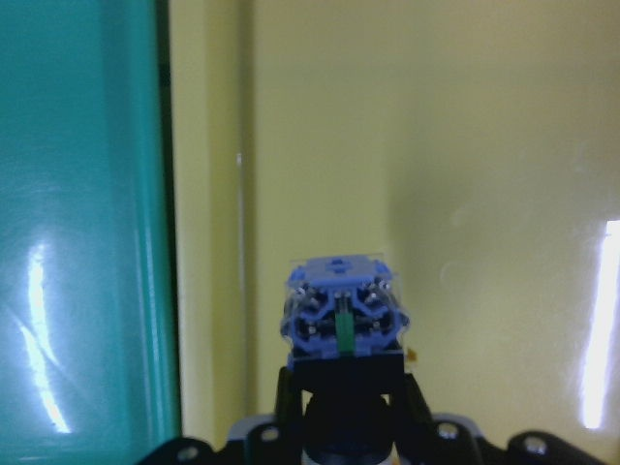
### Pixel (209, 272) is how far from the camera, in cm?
20.5 centimeters from the camera.

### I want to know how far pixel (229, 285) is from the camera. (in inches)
Approximately 8.5 inches.

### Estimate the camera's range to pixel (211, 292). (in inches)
About 8.1 inches from the camera.

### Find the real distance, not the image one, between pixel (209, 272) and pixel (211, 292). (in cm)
It's about 0.9 centimeters.

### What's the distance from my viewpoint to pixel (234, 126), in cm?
21.3 centimeters.

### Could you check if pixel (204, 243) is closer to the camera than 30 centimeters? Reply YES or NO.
YES.

